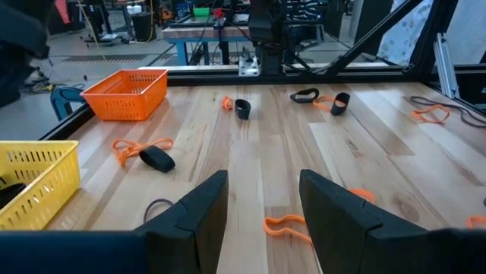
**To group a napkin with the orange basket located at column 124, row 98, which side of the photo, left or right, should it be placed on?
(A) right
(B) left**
B

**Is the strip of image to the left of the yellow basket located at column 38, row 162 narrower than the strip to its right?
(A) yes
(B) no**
A

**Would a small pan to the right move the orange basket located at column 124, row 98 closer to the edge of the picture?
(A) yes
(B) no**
A

